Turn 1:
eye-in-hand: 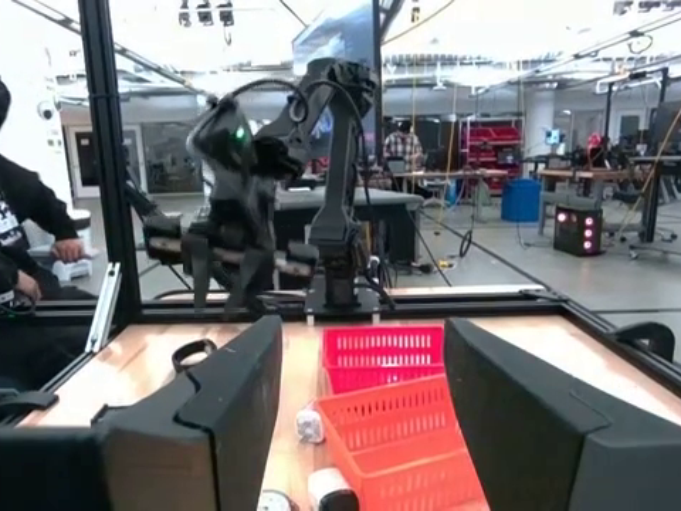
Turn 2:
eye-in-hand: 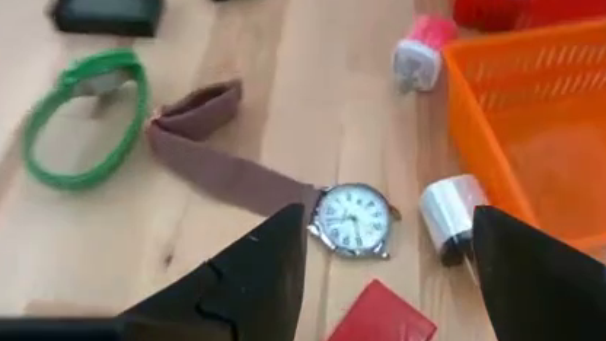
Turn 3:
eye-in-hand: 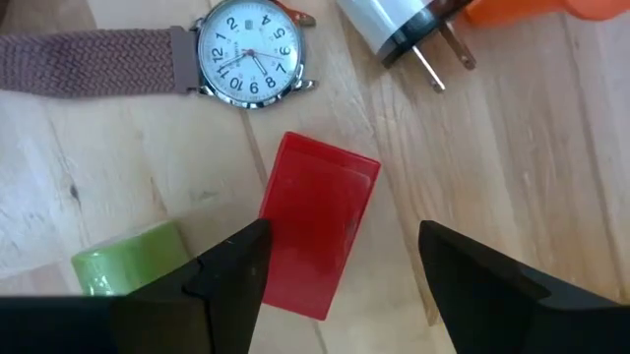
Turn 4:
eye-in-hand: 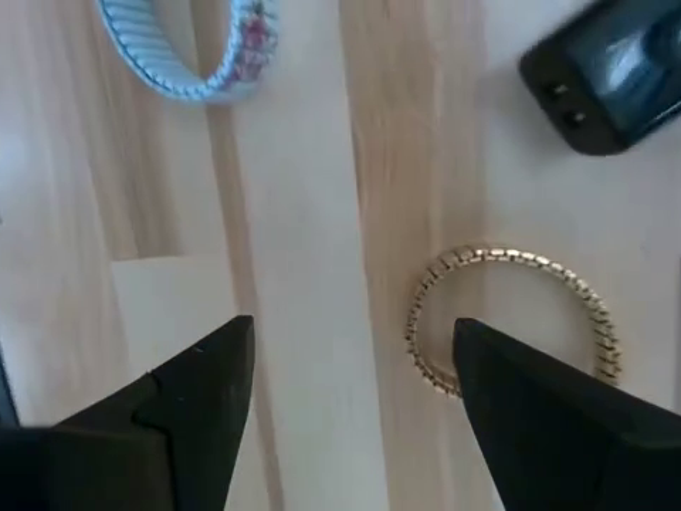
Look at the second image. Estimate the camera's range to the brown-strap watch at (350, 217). It's 0.24 m away.
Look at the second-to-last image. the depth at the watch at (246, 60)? That's 0.11 m.
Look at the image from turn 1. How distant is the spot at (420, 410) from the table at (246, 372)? Roughly 0.42 m in a straight line.
